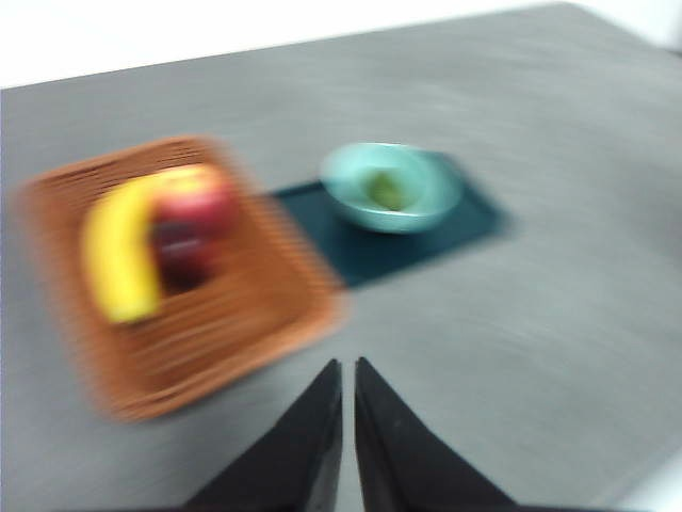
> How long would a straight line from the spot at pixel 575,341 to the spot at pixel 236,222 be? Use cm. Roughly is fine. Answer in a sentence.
The vector from the spot at pixel 575,341 to the spot at pixel 236,222 has a length of 35 cm.
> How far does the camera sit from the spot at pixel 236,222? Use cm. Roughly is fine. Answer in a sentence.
The spot at pixel 236,222 has a depth from the camera of 49 cm.
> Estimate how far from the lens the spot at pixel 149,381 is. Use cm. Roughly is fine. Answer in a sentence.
The estimated depth of the spot at pixel 149,381 from the camera is 40 cm.
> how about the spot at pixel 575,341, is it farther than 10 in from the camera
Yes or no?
Yes
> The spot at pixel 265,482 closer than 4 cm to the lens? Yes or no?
No
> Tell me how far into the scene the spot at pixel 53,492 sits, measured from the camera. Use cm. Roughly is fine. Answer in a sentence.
The z-distance from the camera to the spot at pixel 53,492 is 35 cm.
